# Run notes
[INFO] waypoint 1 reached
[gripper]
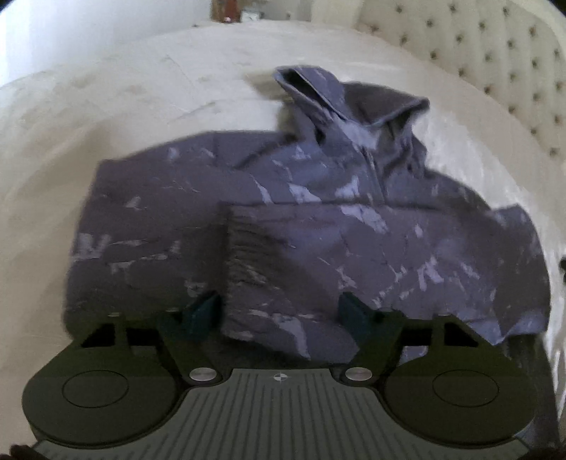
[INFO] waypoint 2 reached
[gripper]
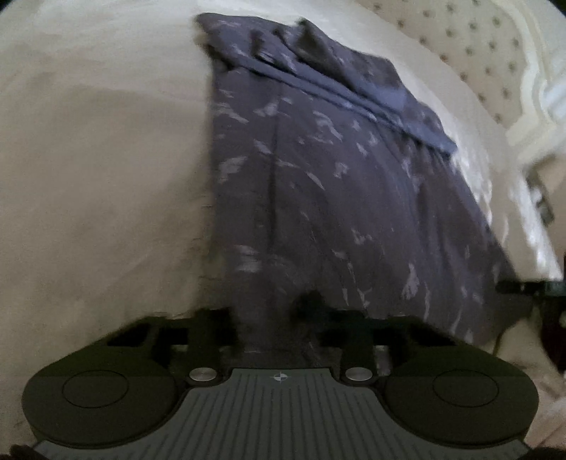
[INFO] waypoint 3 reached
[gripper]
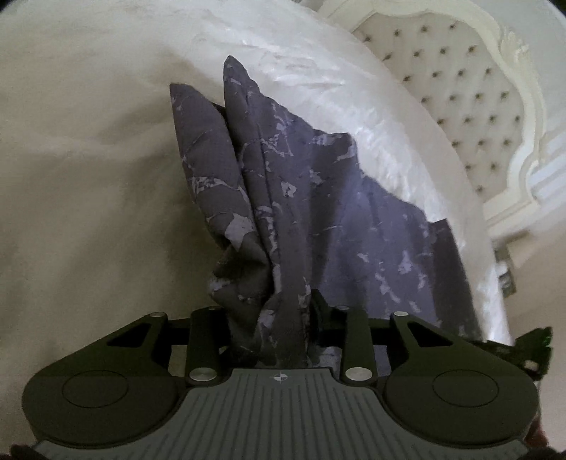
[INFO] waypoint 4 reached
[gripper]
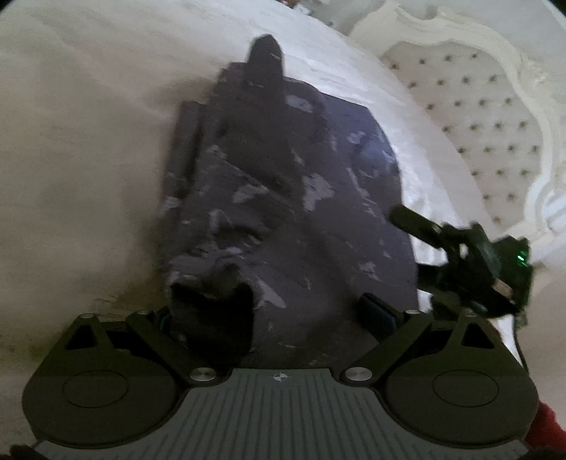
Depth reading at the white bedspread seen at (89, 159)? Around 119 mm.
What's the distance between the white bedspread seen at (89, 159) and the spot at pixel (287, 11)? Around 928 mm.
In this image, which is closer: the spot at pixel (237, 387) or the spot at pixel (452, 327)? The spot at pixel (237, 387).
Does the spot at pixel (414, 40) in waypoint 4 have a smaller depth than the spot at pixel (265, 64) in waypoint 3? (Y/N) N.
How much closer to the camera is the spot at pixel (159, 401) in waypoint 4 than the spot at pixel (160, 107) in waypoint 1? 219 mm.
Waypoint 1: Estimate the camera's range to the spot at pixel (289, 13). Around 1108 mm.
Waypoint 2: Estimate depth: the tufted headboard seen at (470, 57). Around 855 mm.
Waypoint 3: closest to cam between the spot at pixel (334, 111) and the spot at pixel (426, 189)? The spot at pixel (334, 111).
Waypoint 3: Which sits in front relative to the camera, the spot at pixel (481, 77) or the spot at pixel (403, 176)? The spot at pixel (403, 176).
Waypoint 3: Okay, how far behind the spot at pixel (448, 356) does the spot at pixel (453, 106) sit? Around 981 mm.
